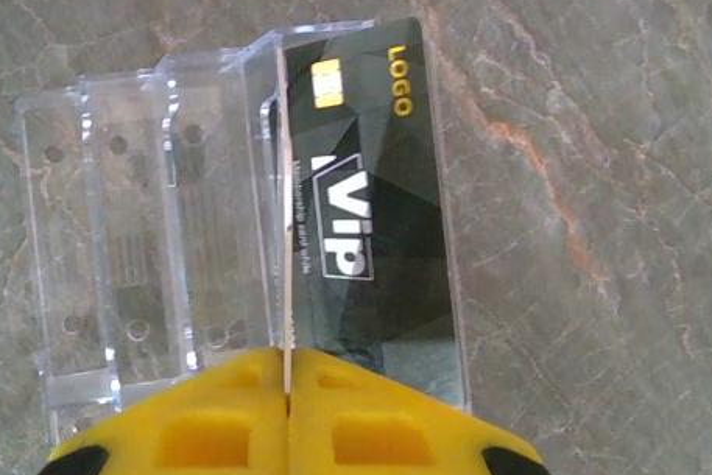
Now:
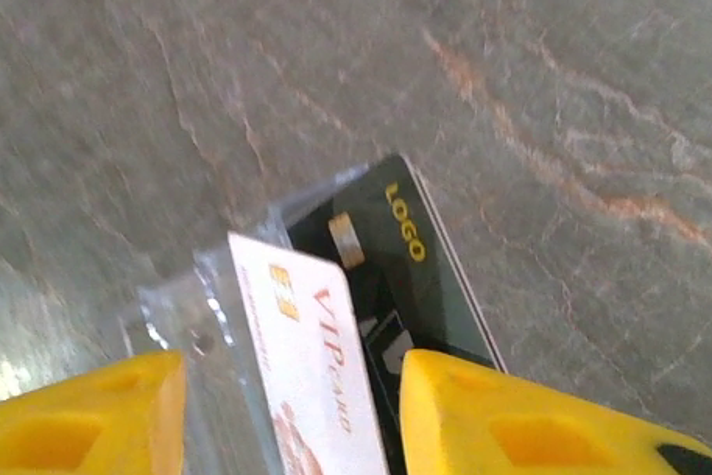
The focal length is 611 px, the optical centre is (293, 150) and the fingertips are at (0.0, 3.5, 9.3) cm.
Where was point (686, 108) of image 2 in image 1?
[570, 64]
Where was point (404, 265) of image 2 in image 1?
[383, 116]
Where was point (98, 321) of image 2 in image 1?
out of view
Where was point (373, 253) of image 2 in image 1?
[353, 99]
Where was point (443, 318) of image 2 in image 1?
[406, 168]
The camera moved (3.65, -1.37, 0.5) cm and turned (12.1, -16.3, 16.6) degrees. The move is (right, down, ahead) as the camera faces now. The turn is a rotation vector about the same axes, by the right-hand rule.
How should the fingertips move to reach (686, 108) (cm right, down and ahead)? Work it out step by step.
Match in image 1: (570, 64)
Lens distortion: small
With the camera's turn undone = (570, 64) rotated by (-12.1, 16.3, -16.6) degrees = (779, 73)
Disparity in x = 779 - 686 = 93 px
Pixels from centre = 779 - 293 = 486 px
Depth = (focal length × move right - pixels from centre × move ahead) / disparity = (611 × 3.65 - 486 × 0.5) / 93 = (2230.15 - 243) / 93 = 1987.15 / 93 = 21.4 cm
Right of the camera = (x - centre x) × depth / focal length = (686 - 293) × 21.4 / 611 = 13.8 cm
Down from the camera = (y - centre y) × depth / focal length = (108 - 150) × 21.4 / 611 = -1.5 cm
From the fingertips = (right, down, depth) - fingertips = (13.8, -1.5, 21.4) - (0.0, 3.5, 9.3) = (13.8, -5.0, 12.1) cm
Between the fingers? no
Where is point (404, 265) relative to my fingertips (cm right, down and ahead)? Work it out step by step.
Match in image 1: (383, 116)
Lens distortion: small
With the camera's turn undone = (383, 116) rotated by (-12.1, 16.3, -16.6) degrees = (577, 194)
Disparity in x = 577 - 404 = 173 px
Pixels from centre = 577 - 293 = 284 px
Depth = (focal length × move right - pixels from centre × move ahead) / disparity = (611 × 3.65 - 284 × 0.5) / 173 = (2230.15 - 142) / 173 = 2088.15 / 173 = 12.1 cm
Right of the camera = (x - centre x) × depth / focal length = (404 - 293) × 12.1 / 611 = 2.2 cm
Down from the camera = (y - centre y) × depth / focal length = (265 - 150) × 12.1 / 611 = 2.3 cm
From the fingertips = (right, down, depth) - fingertips = (2.2, 2.3, 12.1) - (0.0, 3.5, 9.3) = (2.2, -1.2, 2.8) cm
Between the fingers? no
